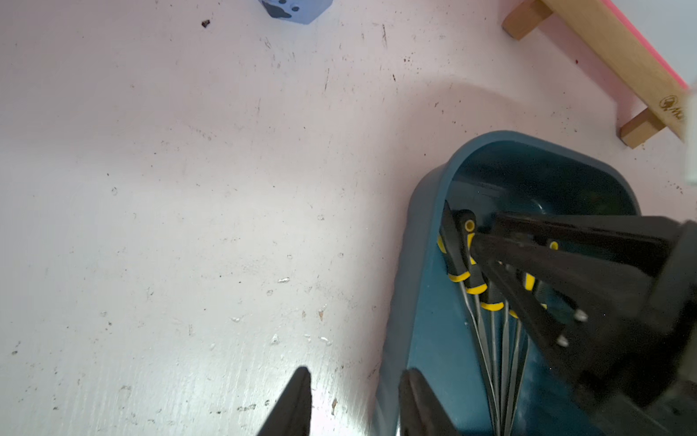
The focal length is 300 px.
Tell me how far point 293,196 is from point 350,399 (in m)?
0.14

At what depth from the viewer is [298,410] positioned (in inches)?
2.98

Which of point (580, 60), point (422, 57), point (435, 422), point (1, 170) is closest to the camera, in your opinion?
point (435, 422)

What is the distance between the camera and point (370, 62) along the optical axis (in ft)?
0.71

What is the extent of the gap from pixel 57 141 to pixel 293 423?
20.3cm

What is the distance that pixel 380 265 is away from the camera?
0.22m

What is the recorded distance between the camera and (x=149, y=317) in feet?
0.60

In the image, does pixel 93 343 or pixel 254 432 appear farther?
pixel 254 432

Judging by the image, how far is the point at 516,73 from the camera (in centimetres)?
24.5

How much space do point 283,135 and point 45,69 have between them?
135 millimetres

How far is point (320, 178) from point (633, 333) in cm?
17.4

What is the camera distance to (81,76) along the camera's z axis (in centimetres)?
17.5

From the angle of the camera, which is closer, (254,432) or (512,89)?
(254,432)

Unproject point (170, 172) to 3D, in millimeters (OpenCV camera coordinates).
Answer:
(-110, -26, 186)

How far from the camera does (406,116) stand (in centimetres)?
22.2

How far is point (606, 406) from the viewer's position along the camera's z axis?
115 millimetres

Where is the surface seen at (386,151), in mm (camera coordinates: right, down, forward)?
(28, -46, 218)

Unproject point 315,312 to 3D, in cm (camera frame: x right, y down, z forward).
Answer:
(-2.2, 6.1, 20.7)

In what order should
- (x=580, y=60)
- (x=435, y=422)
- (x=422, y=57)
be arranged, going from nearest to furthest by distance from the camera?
(x=435, y=422) < (x=422, y=57) < (x=580, y=60)

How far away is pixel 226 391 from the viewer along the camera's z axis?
0.19 m

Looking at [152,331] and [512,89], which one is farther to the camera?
[512,89]

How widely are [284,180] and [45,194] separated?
132mm

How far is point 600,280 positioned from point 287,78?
202 millimetres
